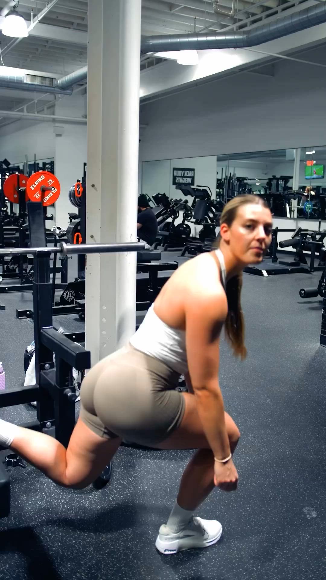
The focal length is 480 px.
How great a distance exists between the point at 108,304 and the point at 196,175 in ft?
33.7

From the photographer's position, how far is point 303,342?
423 centimetres

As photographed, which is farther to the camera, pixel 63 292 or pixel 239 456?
pixel 63 292

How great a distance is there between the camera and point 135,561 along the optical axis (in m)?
1.65

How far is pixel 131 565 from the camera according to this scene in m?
1.62

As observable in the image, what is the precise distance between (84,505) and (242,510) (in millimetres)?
640

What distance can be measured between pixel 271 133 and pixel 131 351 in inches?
371

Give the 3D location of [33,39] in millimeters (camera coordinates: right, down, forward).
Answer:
(-2434, -4717, 9086)

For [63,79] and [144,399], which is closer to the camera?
[144,399]

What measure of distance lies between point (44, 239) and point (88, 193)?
368mm

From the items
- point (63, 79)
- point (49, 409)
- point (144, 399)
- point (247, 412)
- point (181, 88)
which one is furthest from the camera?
point (181, 88)

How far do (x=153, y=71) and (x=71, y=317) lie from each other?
7627 millimetres

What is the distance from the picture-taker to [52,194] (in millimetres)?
5723

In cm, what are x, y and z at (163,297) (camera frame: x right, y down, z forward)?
(0, 2, 132)

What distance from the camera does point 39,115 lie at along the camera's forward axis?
12.4 metres

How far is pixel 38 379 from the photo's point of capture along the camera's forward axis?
2.08 metres

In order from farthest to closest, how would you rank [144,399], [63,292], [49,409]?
[63,292] > [49,409] > [144,399]

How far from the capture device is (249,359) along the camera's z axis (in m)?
3.79

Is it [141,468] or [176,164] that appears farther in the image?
[176,164]

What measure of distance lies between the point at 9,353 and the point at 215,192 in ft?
28.2

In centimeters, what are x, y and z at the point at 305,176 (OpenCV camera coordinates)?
(277, -220, 938)

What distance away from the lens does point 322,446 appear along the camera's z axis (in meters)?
2.46

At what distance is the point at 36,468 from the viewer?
2229 mm
